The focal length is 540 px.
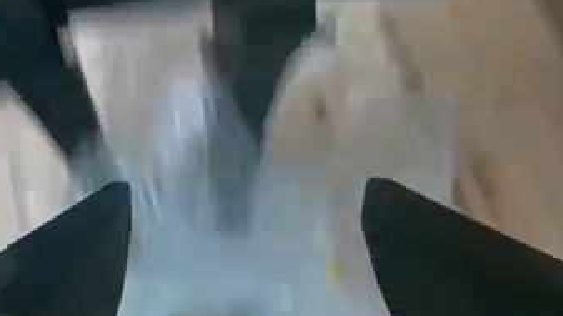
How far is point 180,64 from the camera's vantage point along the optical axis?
13.04 inches

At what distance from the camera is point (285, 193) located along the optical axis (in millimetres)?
312

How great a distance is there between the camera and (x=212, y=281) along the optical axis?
29.5cm

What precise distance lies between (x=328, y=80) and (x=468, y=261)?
264mm

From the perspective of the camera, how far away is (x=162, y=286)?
0.954 ft

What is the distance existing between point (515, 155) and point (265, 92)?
19.5 cm

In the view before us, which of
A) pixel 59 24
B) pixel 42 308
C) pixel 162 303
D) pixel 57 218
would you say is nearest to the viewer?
pixel 42 308

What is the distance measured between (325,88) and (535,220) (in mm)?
132

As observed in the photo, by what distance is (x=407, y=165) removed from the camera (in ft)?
1.06

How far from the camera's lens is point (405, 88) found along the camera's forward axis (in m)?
0.34

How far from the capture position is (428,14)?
1.156 feet

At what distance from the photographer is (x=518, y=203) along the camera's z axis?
0.32 meters

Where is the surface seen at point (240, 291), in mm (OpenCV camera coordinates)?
(-23, 71, 295)

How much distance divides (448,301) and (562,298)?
0.71 inches

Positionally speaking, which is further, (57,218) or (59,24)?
(59,24)

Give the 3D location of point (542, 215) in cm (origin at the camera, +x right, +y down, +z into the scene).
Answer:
(13.8, 3.0, 31.9)

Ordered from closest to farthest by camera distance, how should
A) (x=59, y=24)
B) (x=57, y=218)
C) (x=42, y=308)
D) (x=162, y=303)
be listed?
(x=42, y=308) → (x=57, y=218) → (x=59, y=24) → (x=162, y=303)

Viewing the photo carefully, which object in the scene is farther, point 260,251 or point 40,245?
point 260,251

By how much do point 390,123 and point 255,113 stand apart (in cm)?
15.3

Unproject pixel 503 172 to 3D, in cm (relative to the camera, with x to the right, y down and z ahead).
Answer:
(12.1, 0.7, 32.5)

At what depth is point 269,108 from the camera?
19.4 centimetres
